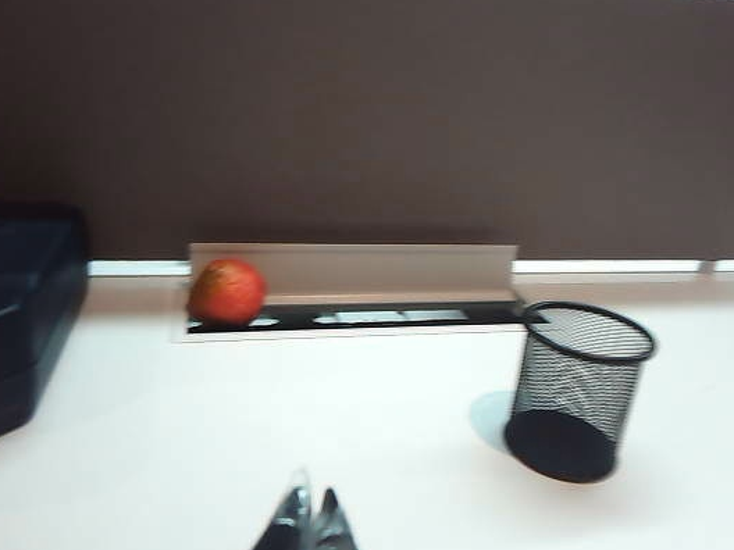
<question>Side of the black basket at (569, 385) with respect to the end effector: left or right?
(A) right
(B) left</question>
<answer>A</answer>
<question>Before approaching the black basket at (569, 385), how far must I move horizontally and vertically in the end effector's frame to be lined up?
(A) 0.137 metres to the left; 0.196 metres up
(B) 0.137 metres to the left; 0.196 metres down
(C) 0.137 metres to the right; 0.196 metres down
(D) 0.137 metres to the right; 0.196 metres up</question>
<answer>C</answer>
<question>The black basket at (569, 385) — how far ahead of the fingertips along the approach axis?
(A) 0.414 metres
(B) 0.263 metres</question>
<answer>B</answer>
